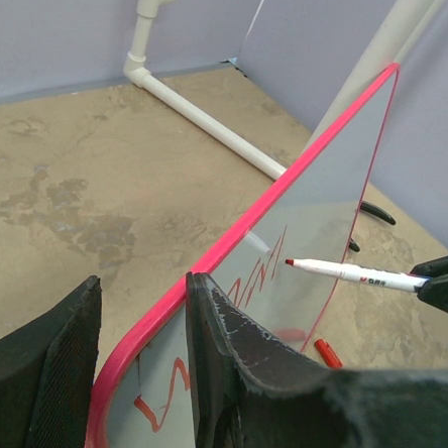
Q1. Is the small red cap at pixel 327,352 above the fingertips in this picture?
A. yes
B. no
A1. B

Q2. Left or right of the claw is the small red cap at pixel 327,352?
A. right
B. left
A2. A

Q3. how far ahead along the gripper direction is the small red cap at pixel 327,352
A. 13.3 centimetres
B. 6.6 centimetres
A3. A

